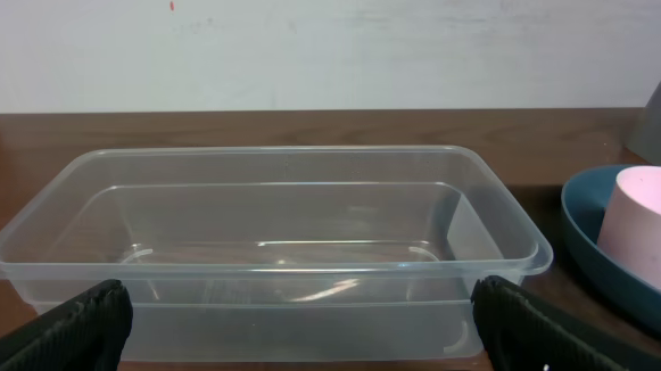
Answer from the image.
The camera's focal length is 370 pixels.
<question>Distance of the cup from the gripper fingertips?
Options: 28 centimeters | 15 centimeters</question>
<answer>28 centimeters</answer>
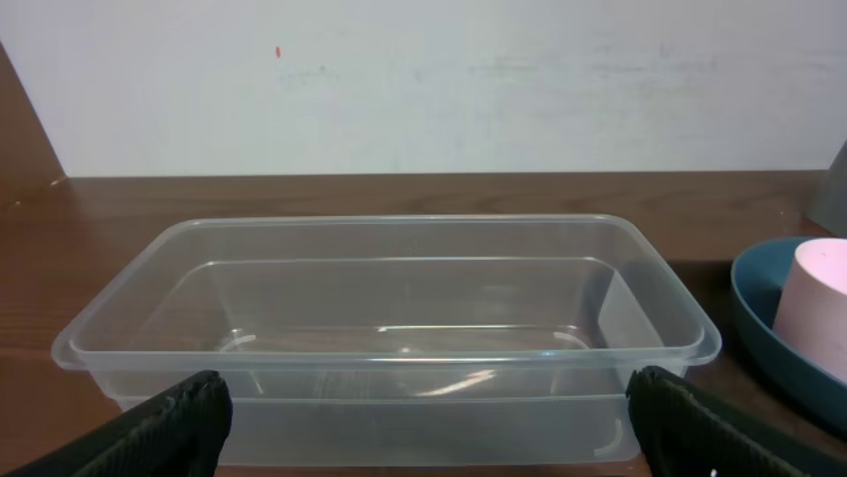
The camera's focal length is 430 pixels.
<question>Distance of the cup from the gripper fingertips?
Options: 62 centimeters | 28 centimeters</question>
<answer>28 centimeters</answer>
